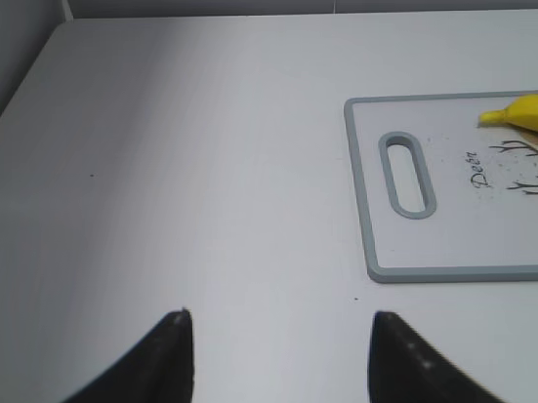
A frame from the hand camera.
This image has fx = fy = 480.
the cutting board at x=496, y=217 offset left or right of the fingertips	right: 0.189 meters
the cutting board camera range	0.414 meters
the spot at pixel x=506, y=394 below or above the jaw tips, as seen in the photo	below
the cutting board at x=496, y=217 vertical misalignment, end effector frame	down: 0.070 meters
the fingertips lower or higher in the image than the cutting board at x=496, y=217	lower
